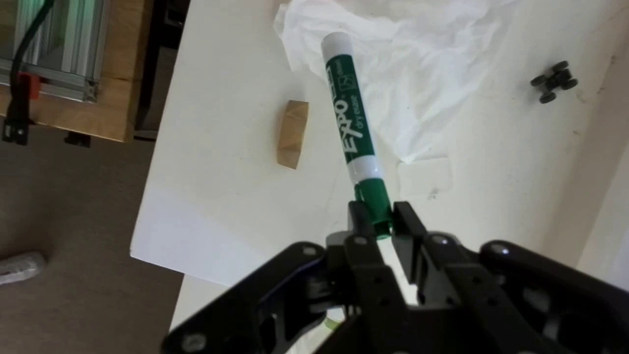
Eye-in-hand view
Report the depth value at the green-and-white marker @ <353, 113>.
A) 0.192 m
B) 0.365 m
A)

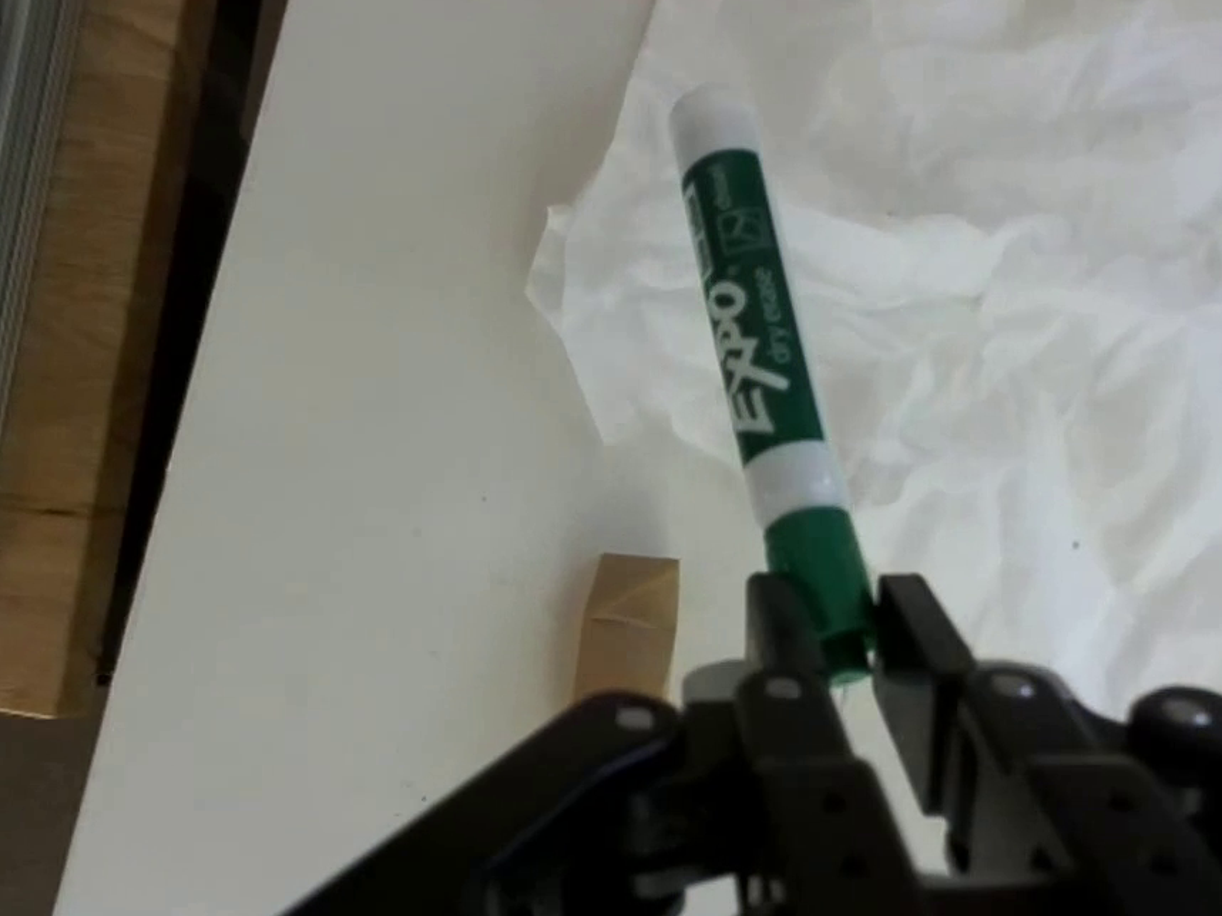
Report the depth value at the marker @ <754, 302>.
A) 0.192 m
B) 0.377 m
A)

